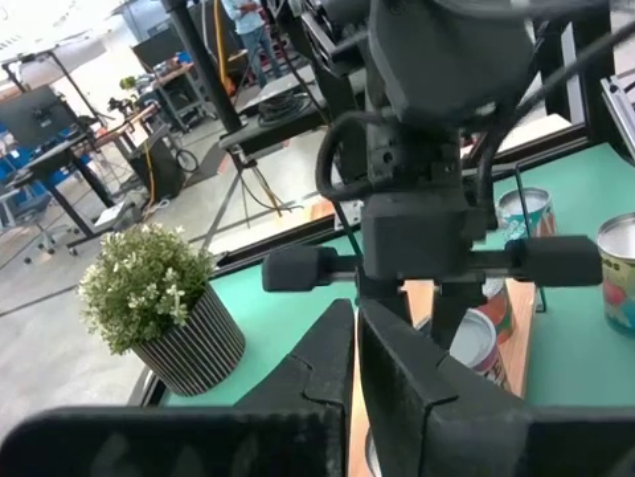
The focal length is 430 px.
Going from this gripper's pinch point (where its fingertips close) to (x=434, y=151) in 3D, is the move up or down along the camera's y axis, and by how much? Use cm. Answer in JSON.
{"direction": "up", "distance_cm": 6.7}

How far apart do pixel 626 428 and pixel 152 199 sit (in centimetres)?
479.5

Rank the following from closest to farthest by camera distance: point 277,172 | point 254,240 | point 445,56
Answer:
point 445,56, point 254,240, point 277,172

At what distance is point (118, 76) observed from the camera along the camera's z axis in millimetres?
4875

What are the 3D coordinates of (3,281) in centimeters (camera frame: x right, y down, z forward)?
(-347.3, 47.5, 467.2)

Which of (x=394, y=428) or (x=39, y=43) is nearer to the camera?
(x=394, y=428)

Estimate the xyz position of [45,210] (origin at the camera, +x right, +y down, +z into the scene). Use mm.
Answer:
(-3184, -333, 4971)

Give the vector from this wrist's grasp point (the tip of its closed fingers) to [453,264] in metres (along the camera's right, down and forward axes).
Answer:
(0.052, -0.008, 0.085)

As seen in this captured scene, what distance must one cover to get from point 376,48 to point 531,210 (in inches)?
16.37

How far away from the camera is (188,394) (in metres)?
0.586

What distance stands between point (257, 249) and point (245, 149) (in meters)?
0.432

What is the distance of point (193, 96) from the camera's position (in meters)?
5.212

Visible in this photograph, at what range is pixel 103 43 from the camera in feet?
15.440

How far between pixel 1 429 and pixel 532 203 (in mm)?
2966

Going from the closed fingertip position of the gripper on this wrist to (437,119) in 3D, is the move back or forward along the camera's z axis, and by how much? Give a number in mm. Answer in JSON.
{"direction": "forward", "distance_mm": 70}

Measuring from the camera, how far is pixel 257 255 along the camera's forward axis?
84.6cm

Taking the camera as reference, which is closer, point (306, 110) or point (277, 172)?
point (306, 110)

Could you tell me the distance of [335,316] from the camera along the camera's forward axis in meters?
0.093

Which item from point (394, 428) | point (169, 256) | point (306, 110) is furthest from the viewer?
point (306, 110)

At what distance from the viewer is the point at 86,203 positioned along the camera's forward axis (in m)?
4.816

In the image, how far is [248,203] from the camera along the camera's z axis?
3516 millimetres

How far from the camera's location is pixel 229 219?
134.61 inches

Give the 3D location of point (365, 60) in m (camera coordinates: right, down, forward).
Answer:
(0.025, -0.094, 0.227)

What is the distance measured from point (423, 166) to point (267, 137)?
3.054 feet

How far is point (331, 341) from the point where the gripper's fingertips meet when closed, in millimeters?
31

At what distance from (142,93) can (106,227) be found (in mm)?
1722

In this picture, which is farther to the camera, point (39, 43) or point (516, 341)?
point (39, 43)
